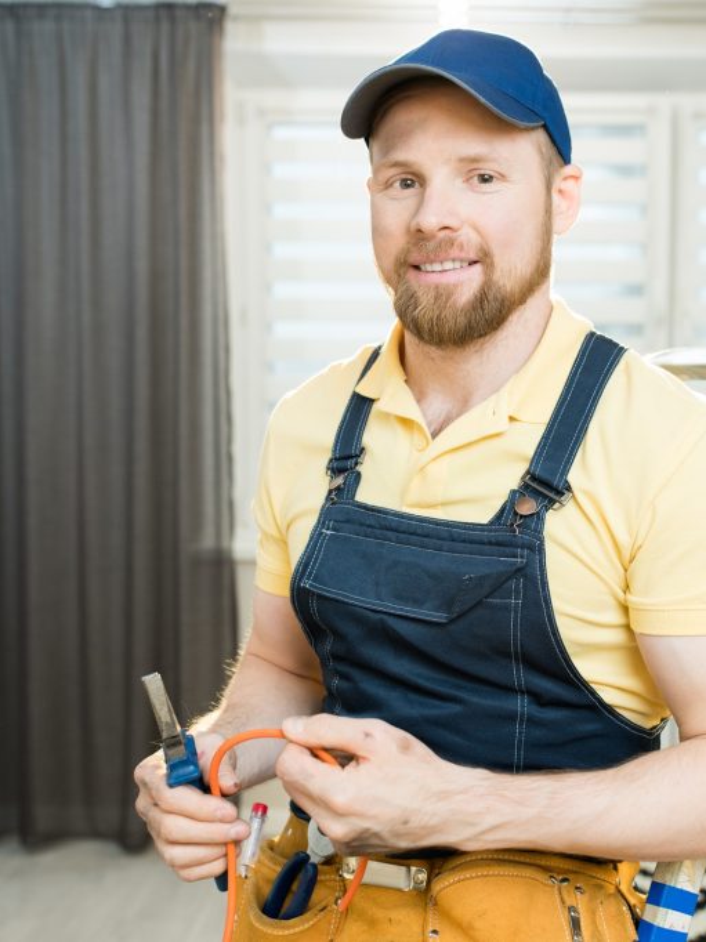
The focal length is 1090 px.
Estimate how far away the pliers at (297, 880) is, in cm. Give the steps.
Opposite edges: (316, 830), (273, 919)
Actual span across the line of sight ≈ 10.3 cm
Apparent span = √((316 − 273)² + (919 − 830)²) = 99 px
Distance = focal length × actual span ÷ apparent span = 1090 × 10.3 ÷ 99 = 113.4 cm
